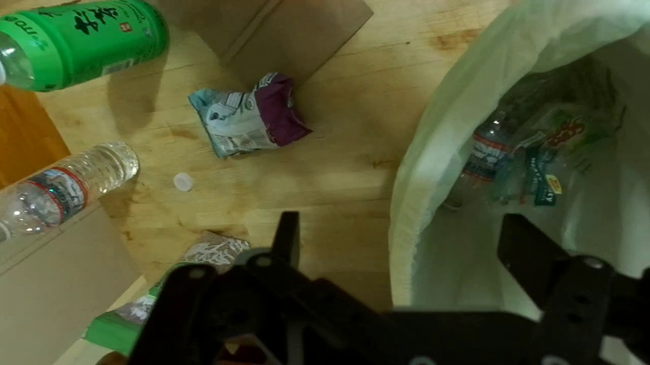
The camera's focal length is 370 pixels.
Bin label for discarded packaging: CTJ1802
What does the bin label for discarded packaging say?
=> CTJ1802
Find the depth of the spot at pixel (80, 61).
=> That's 331 millimeters.
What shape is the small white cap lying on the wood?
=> Round, like a disc.
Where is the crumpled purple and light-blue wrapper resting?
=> It is lying on the wooden surface.
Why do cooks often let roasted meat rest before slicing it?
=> Resting helps the meat keep more of its juices when it is cut.
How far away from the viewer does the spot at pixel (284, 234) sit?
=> That's 134 millimeters.
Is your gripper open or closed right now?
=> It is open.
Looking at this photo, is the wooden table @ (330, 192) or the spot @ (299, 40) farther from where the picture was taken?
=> The wooden table is farther.
